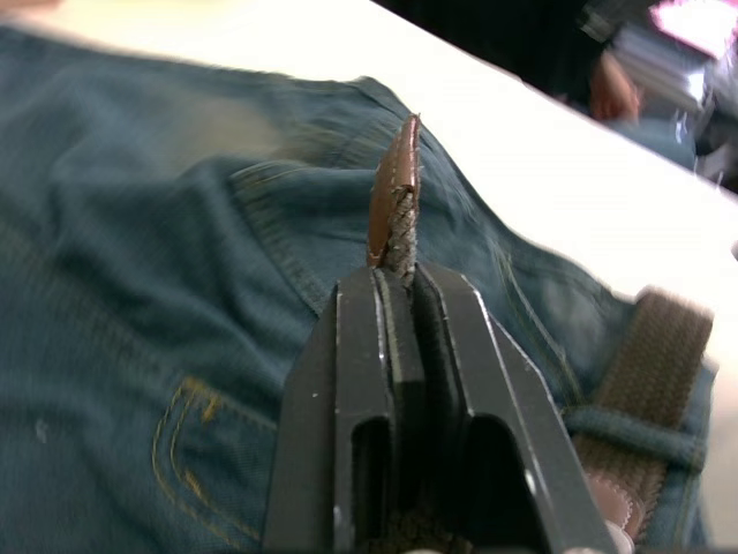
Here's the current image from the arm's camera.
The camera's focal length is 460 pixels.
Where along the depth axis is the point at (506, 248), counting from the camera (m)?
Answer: 0.328 m
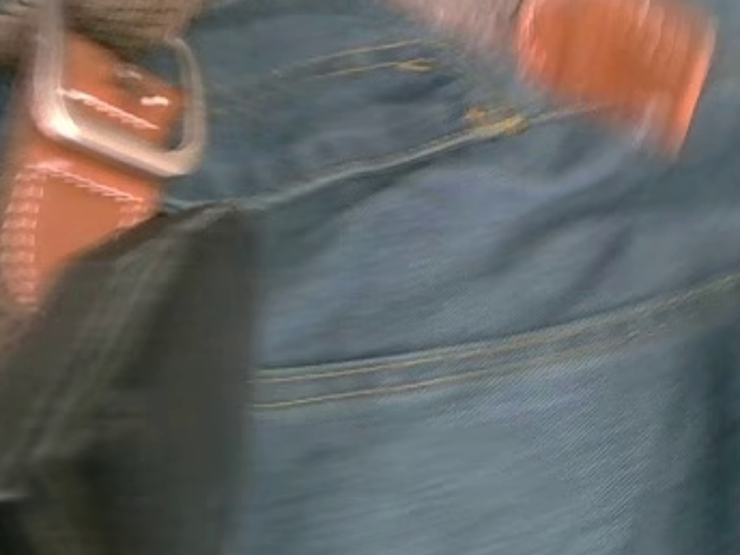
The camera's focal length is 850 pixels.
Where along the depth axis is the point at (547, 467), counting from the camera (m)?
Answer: 0.242 m
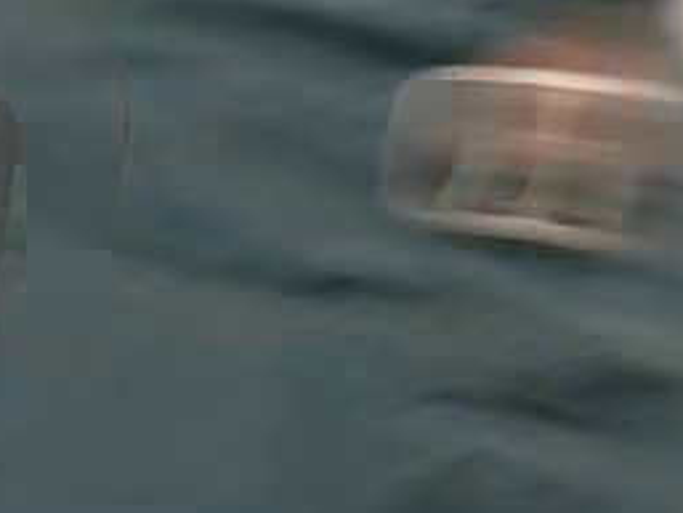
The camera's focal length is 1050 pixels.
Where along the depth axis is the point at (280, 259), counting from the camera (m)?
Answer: 0.231 m
